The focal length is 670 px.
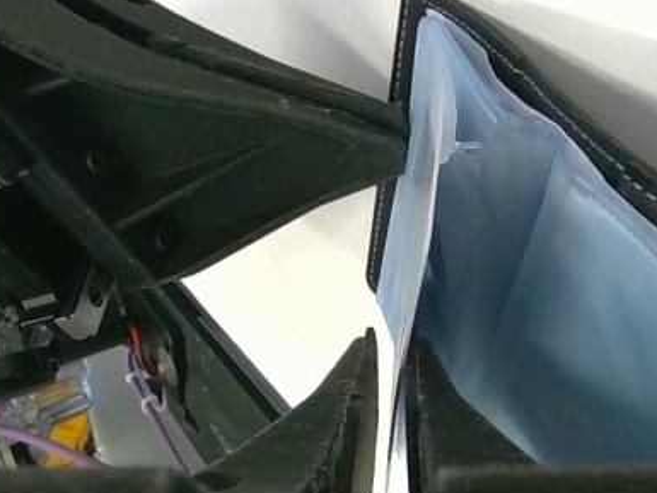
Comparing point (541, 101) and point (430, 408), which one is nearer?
point (430, 408)

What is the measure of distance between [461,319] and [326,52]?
100 mm

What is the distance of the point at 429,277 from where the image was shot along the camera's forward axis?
7.07 inches

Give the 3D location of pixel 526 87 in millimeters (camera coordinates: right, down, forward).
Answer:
(45, -36, 148)

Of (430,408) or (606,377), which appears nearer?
(430,408)

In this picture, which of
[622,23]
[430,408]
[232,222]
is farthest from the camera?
[232,222]

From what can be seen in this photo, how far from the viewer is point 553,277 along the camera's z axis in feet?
0.50

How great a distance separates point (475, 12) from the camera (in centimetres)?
16.1

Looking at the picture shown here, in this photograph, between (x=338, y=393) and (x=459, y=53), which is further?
(x=459, y=53)

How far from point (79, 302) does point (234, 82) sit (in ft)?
0.23

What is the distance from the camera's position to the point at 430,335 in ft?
0.60

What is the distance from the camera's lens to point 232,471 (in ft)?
0.26

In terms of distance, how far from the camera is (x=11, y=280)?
0.585 feet

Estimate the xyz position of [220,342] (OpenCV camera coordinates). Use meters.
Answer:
(-0.063, 0.057, 0.408)

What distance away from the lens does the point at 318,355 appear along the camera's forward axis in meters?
0.29

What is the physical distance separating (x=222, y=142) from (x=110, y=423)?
0.74 meters

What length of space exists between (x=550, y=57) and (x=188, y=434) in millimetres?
453

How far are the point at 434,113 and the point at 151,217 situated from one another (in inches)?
3.14

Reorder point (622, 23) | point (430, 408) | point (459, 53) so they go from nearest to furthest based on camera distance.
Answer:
point (430, 408) < point (622, 23) < point (459, 53)

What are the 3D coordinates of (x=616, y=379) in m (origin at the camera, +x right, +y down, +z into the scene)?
(0.066, 0.030, 0.145)

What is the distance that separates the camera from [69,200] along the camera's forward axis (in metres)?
0.17

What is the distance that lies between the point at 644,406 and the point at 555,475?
125 mm

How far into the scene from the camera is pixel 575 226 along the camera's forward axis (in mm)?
144
